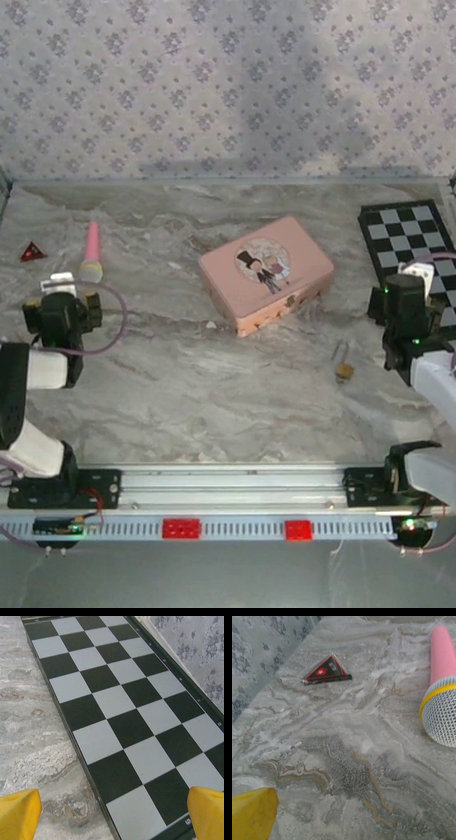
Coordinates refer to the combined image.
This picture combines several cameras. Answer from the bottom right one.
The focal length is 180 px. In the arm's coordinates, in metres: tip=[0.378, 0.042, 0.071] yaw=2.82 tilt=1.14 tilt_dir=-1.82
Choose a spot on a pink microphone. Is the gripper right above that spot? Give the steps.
Pink microphone: pixel (452, 695)
Spot straight below the gripper: (379, 821)
Offset right in the image ≈ 0.061 m
Offset up in the image ≈ 0.068 m
Image right, in the arm's axes = (cos(yaw), sin(yaw)) = (cos(2.82), sin(2.82)) = (-0.949, 0.316)
Image up, in the arm's axes = (-sin(yaw), cos(yaw)) = (-0.316, -0.949)
Move = offset right × image right + offset up × image up = 0.061 × (-0.949, 0.316) + 0.068 × (-0.316, -0.949) = (-0.079, -0.045) m
Goal = tip + move = (0.378, 0.042) + (-0.079, -0.045) = (0.299, -0.003) m
Distance to move = √((-0.079)² + (-0.045)²) = 0.091 m
Lined up (within 0.02 m)? 0.091 ≥ 0.02, so no
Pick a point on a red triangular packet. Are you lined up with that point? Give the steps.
Red triangular packet: pixel (326, 669)
Spot straight below the gripper: (379, 821)
Offset right in the image ≈ -0.063 m
Offset up in the image ≈ 0.188 m
Image right, in the arm's axes = (cos(yaw), sin(yaw)) = (cos(2.82), sin(2.82)) = (-0.949, 0.316)
Image up, in the arm's axes = (-sin(yaw), cos(yaw)) = (-0.316, -0.949)
Move = offset right × image right + offset up × image up = -0.063 × (-0.949, 0.316) + 0.188 × (-0.316, -0.949) = (0.000, -0.198) m
Goal = tip + move = (0.378, 0.042) + (0.000, -0.198) = (0.378, -0.156) m
Distance to move = √(0.000² + (-0.198)²) = 0.198 m
Lined up (within 0.02 m)? 0.198 ≥ 0.02, so no
